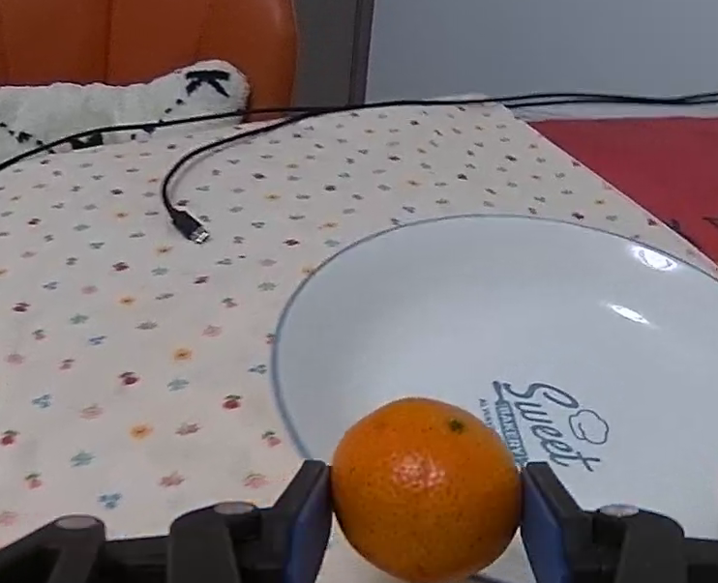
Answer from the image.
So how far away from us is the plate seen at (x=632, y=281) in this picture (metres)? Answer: 0.313
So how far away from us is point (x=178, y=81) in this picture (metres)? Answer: 0.728
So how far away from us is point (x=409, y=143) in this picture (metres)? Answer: 0.493
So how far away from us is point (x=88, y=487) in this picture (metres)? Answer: 0.233
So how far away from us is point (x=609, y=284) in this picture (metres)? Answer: 0.316
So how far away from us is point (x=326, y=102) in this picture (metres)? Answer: 1.858
